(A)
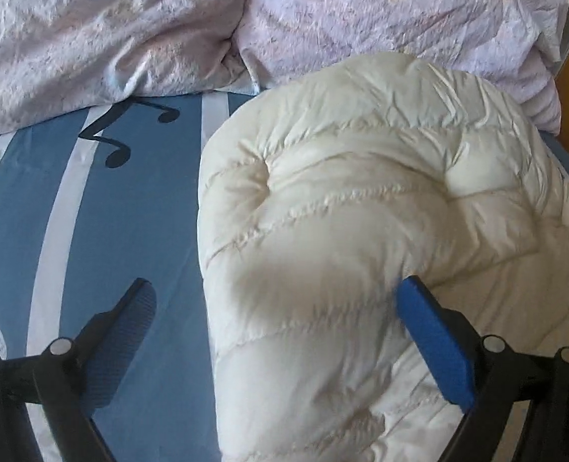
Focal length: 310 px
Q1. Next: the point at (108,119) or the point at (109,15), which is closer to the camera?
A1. The point at (109,15).

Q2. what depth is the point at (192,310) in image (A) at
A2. 19.6 centimetres.

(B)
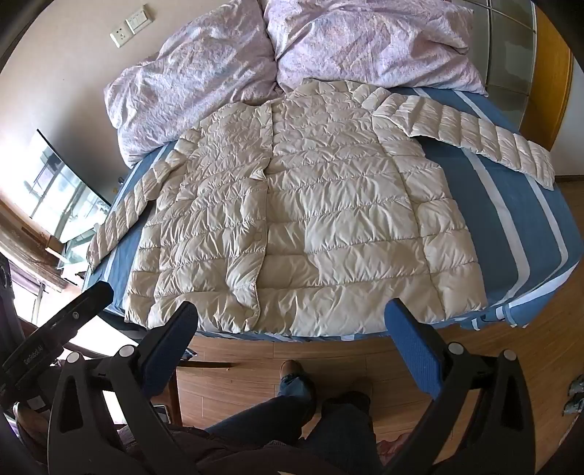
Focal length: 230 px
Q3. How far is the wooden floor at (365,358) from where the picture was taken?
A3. 85.9 centimetres.

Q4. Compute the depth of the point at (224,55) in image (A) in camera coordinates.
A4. 30.1 centimetres.

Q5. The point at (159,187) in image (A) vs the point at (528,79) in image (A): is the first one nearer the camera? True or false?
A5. True.

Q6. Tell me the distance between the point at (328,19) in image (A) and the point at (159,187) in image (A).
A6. 24.7 centimetres.

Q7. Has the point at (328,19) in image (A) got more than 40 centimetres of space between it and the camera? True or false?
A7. False.

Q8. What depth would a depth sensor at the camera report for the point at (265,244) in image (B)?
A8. 29.8 centimetres.

